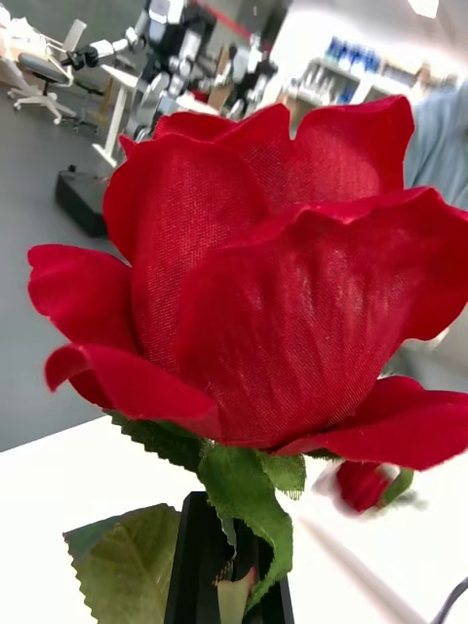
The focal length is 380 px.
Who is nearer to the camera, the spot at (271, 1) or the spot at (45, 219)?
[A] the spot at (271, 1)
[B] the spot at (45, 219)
[B] the spot at (45, 219)
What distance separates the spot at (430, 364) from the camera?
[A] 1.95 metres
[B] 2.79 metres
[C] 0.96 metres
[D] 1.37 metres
[A] 1.95 metres
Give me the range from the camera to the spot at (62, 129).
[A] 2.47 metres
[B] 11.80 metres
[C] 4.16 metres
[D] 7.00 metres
[C] 4.16 metres
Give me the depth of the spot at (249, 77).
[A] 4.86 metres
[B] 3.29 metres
[B] 3.29 metres
